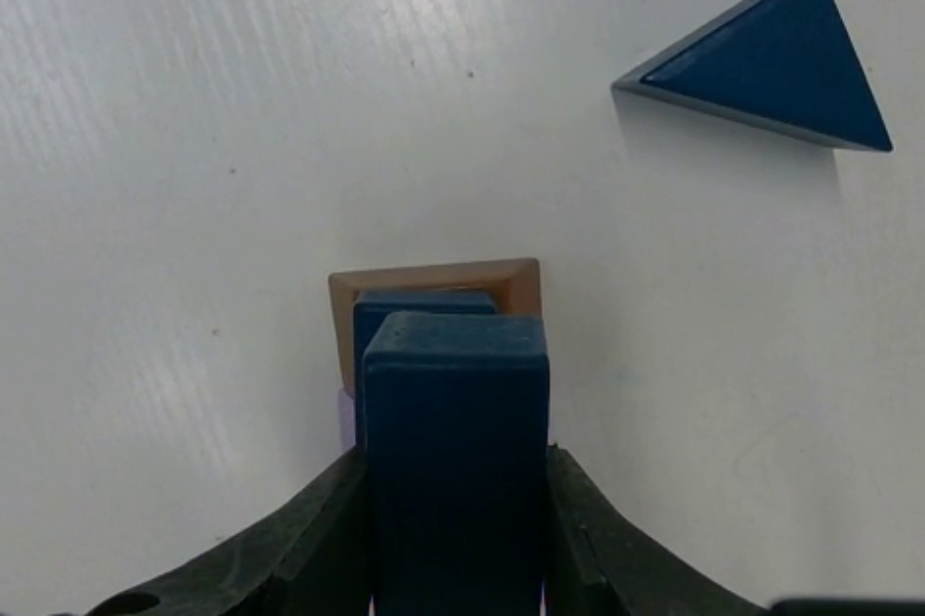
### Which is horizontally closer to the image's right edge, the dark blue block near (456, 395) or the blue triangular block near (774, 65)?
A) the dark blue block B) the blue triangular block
B

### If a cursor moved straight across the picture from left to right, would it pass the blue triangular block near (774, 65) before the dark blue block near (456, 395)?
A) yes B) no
B

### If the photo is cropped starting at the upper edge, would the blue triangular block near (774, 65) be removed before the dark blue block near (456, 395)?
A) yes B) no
A

